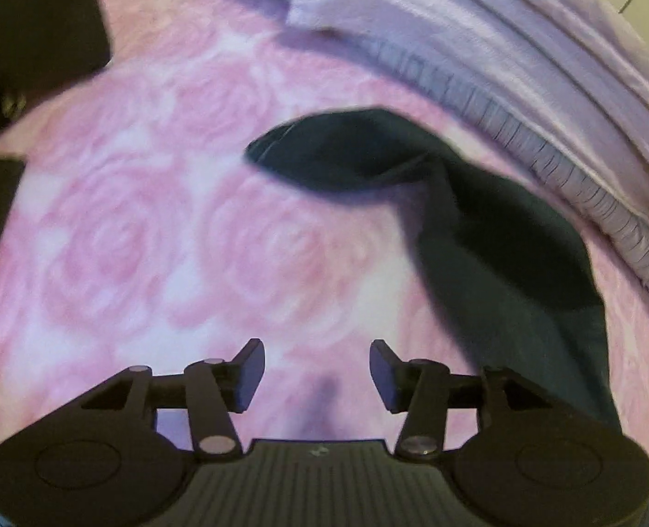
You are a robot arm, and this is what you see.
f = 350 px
Pixel (294, 377) and pixel (184, 240): distance (inches)? No need to be exact.
4
Find the depth of pixel (184, 240). Answer in inches. No need to be exact.
8
Check which of pixel (354, 38) and pixel (367, 296) is farther from the camera.
pixel (354, 38)
